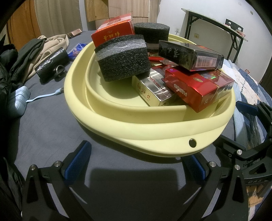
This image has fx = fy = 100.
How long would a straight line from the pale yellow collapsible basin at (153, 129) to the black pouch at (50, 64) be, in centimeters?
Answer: Roughly 23.0 cm.
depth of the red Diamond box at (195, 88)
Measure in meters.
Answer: 0.080 m or so.
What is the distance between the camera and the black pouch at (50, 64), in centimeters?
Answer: About 14.9 cm.
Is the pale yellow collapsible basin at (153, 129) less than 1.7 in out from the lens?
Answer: No
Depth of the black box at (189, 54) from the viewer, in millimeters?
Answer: Estimated at 79 mm.
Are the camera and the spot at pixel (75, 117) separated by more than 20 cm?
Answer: No
